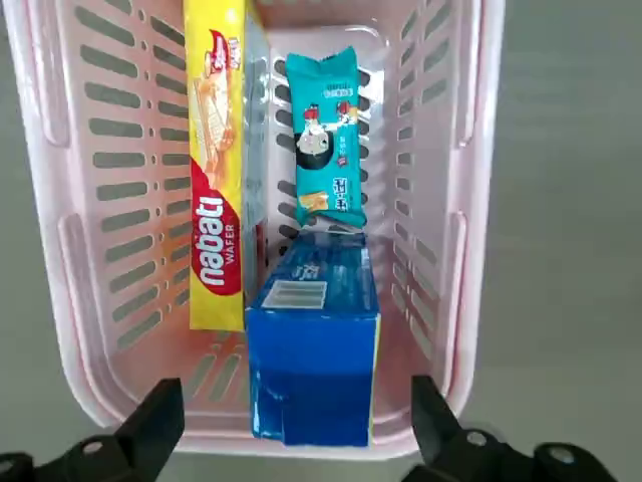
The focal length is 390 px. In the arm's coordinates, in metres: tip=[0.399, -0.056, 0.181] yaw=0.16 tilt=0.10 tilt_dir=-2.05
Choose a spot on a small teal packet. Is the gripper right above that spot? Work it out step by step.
Small teal packet: at (327, 140)
Where the gripper would land: (302, 375)
Error right in the image ≈ 0.004 m
Error up in the image ≈ 0.101 m
Image right, in the arm's axes = (cos(yaw), sin(yaw)) = (cos(0.16), sin(0.16)) = (0.987, 0.159)
Image up, in the arm's axes = (-sin(yaw), cos(yaw)) = (-0.159, 0.987)
Move = error right × image right + error up × image up = 0.004 × (0.987, 0.159) + 0.101 × (-0.159, 0.987) = (-0.012, 0.100) m
New position = tip + move = (0.399, -0.056) + (-0.012, 0.100) = (0.387, 0.044) m
Length of the move = √((-0.012)² + 0.100²) = 0.101 m
Lined up (within 0.02 m)? 0.101 ≥ 0.02, so no
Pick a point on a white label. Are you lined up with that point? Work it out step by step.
White label: at (295, 294)
Where the gripper would land: (302, 375)
Error right in the image ≈ -0.005 m
Error up in the image ≈ 0.027 m
Image right, in the arm's axes = (cos(yaw), sin(yaw)) = (cos(0.16), sin(0.16)) = (0.987, 0.159)
Image up, in the arm's axes = (-sin(yaw), cos(yaw)) = (-0.159, 0.987)
Move = error right × image right + error up × image up = -0.005 × (0.987, 0.159) + 0.027 × (-0.159, 0.987) = (-0.009, 0.026) m
New position = tip + move = (0.399, -0.056) + (-0.009, 0.026) = (0.390, -0.030) m
Length of the move = √((-0.009)² + 0.026²) = 0.028 m
Lined up (within 0.02 m)? 0.028 ≥ 0.02, so no
